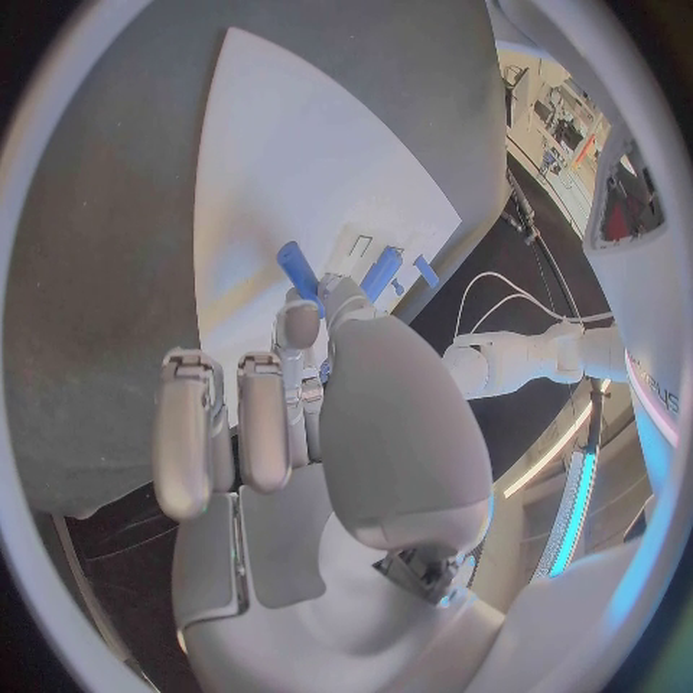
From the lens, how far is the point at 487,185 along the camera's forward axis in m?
0.241

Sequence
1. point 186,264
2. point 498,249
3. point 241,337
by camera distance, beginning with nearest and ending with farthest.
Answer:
point 186,264, point 241,337, point 498,249

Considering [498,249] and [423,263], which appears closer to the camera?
[423,263]

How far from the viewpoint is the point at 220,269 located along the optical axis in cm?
10.2

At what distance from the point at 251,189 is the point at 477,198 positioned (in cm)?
37.2

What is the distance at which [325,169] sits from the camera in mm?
98

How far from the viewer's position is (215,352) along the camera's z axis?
0.152 m

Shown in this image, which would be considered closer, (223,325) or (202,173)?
(202,173)

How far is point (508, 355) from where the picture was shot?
12.12 inches

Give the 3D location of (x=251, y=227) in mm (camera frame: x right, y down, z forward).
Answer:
(-50, -54, 97)

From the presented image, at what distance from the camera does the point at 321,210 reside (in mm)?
119

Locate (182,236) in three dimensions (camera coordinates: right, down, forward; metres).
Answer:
(-0.079, -0.044, 0.074)

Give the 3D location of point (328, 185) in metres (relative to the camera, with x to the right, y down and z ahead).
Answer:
(-0.007, -0.081, 0.107)

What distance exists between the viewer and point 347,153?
0.097 meters

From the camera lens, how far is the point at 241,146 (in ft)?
0.207

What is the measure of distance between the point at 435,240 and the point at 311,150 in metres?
0.262

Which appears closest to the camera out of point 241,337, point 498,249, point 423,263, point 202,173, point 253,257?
point 202,173

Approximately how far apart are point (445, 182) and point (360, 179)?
136 mm

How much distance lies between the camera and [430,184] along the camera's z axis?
163 mm

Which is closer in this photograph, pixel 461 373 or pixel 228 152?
pixel 228 152

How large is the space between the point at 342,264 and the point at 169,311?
0.144 metres

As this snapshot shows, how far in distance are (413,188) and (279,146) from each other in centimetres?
13.5
